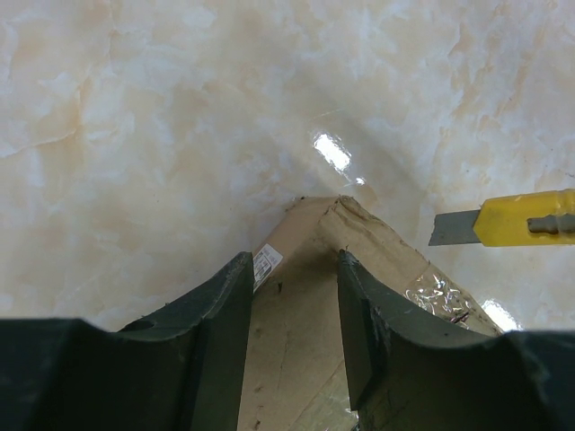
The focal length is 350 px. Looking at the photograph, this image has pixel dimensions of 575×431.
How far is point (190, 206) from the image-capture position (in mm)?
238

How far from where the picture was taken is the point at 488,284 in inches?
10.91

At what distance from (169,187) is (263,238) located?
0.073 meters

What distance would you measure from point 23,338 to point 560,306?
1.188 ft

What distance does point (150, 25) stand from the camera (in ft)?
0.753

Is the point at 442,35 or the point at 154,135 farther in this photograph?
the point at 442,35

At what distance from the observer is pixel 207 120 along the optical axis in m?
0.238

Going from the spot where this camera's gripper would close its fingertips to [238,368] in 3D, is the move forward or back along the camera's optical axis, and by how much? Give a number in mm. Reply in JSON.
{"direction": "back", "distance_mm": 41}

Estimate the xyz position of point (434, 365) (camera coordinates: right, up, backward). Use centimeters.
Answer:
(2.0, -2.1, -4.8)

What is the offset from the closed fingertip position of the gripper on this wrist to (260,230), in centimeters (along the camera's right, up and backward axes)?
(-2.3, 0.9, -9.7)

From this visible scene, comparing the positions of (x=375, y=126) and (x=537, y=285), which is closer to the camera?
(x=375, y=126)

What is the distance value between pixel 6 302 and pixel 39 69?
0.492 feet

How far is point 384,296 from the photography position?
9.5 cm

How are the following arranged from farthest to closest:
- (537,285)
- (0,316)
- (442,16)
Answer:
1. (537,285)
2. (442,16)
3. (0,316)

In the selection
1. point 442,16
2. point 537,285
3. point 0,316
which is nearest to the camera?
point 0,316

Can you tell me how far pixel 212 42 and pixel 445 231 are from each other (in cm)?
19.3

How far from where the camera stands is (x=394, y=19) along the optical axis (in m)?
0.256

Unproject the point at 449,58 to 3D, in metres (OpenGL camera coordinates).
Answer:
(0.119, 0.119, -0.264)

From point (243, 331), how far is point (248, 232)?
132mm

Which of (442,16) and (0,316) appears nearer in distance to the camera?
(0,316)

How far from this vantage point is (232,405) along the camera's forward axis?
0.099 meters

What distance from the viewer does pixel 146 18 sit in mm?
229

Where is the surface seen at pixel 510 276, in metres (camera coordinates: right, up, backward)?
(0.176, -0.048, -0.280)

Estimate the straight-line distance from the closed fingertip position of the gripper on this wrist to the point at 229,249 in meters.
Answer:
0.104

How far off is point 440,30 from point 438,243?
0.629ft

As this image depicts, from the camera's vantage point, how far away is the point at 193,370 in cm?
6.5

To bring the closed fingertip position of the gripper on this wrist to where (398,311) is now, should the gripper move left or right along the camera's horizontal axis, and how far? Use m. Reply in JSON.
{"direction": "right", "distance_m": 0.025}
